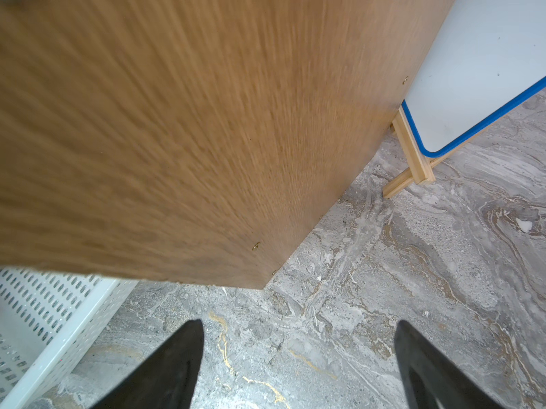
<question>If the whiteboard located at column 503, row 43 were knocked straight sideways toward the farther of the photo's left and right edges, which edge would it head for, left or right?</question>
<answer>left</answer>
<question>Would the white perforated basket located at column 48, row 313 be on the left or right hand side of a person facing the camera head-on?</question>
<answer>right</answer>
